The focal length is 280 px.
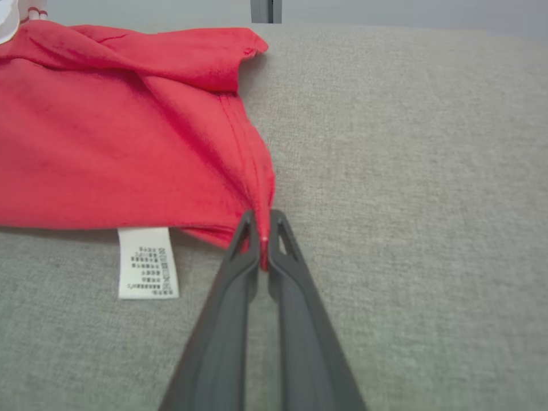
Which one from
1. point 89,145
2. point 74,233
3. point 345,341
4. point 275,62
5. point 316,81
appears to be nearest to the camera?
point 345,341

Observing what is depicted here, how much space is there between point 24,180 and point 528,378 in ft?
0.80

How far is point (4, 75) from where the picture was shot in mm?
195

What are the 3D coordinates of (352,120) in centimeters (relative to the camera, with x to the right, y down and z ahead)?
(5.0, -5.4, 17.7)

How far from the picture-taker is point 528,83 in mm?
213

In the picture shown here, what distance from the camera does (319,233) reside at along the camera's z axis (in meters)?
0.13

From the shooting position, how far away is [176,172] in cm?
14.5

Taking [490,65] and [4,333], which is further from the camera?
[490,65]

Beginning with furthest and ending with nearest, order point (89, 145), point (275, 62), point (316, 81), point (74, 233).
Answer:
point (275, 62) → point (316, 81) → point (89, 145) → point (74, 233)

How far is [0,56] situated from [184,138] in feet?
0.64

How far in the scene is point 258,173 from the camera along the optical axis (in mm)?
130

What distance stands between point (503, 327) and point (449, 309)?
0.067 feet

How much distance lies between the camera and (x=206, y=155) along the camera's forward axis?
0.15 m

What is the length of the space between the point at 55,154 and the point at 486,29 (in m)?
0.71

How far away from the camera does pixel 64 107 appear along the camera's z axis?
0.17 meters

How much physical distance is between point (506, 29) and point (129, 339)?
2.427 feet

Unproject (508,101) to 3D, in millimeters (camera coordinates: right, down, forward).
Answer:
(166, -74, 195)

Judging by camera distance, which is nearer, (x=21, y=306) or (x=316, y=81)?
(x=21, y=306)

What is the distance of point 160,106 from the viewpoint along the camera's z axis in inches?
6.89

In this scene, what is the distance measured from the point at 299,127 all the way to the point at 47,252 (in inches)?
5.86

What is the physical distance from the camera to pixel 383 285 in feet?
0.38

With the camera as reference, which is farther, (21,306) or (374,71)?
(374,71)

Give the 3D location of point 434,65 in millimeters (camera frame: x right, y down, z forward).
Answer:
(132, -115, 228)
